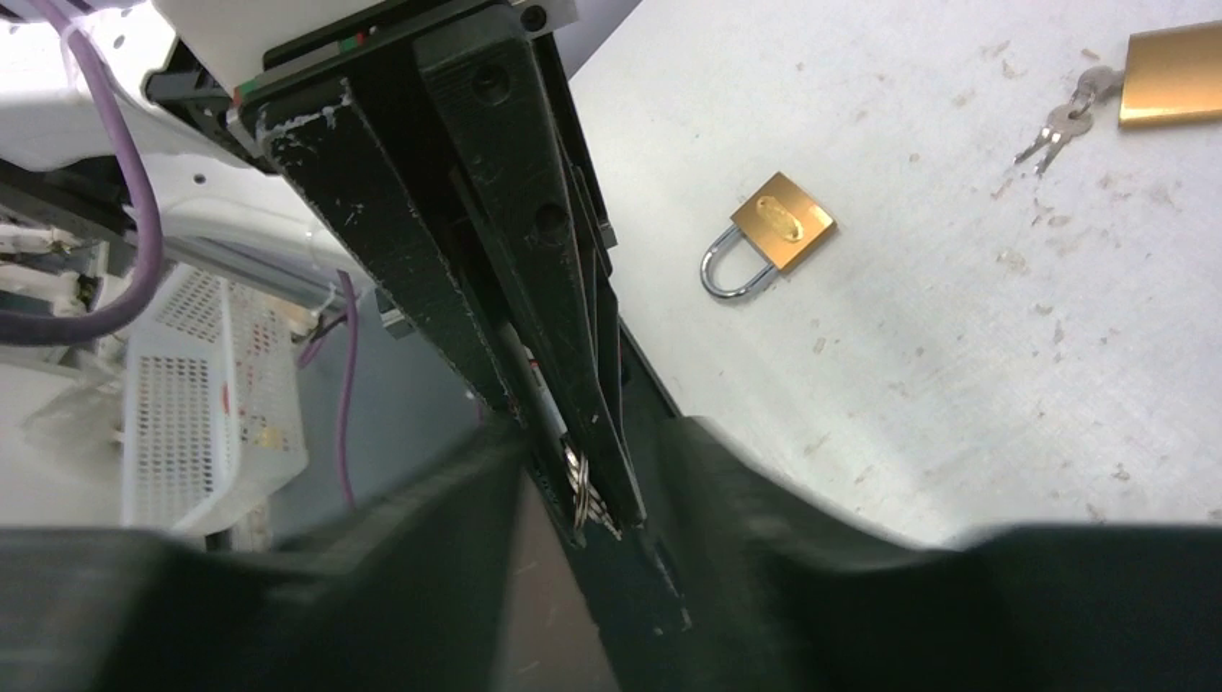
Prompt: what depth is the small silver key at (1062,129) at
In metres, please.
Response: 0.376 m from the camera.

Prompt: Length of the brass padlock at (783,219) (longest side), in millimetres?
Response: I make the brass padlock at (783,219) about 101 mm.

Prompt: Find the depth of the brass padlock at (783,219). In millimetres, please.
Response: It's roughly 455 mm from the lens.

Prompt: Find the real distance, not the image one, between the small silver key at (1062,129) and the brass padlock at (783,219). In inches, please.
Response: I get 6.8 in.

